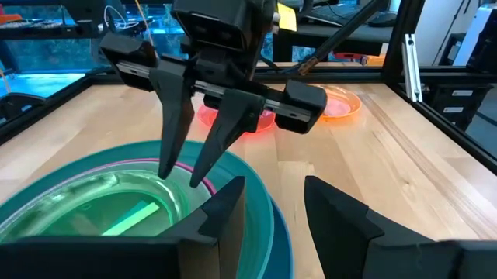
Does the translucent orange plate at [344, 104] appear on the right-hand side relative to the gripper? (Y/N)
Y
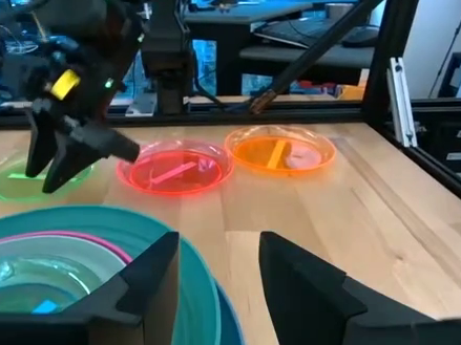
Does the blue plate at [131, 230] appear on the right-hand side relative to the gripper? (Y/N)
N
